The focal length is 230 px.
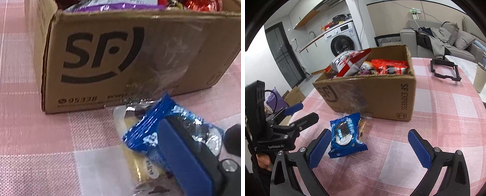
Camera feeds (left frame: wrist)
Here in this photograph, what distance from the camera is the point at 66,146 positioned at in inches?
7.53

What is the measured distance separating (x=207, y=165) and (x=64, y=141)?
0.136 metres

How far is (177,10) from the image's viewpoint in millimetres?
153

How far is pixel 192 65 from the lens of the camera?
0.210m

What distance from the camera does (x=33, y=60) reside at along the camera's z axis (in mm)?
238

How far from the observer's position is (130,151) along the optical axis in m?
0.189

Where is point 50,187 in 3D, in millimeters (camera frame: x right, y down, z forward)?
(-50, 72, 167)

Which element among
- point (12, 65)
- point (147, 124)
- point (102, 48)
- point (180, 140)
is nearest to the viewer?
point (180, 140)

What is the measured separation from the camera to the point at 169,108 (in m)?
0.194

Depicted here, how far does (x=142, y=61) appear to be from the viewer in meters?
0.178

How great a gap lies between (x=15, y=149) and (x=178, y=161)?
137 millimetres

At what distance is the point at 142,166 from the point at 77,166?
2.09 inches

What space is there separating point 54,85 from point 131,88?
0.068 metres

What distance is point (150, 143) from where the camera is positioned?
17.8 cm

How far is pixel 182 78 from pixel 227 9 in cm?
9.5

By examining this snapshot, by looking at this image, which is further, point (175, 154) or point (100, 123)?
point (100, 123)

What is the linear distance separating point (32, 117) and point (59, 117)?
0.98 inches

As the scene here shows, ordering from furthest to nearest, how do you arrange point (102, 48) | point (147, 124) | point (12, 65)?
point (12, 65) > point (147, 124) > point (102, 48)

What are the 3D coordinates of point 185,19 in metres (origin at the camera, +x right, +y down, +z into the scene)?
(0.049, -0.054, 0.157)

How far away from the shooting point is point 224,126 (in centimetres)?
23.8

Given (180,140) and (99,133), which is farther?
(99,133)

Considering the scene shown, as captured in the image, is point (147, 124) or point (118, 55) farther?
point (147, 124)

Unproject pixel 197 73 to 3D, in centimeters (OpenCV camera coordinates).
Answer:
(7.9, -2.1, 22.7)
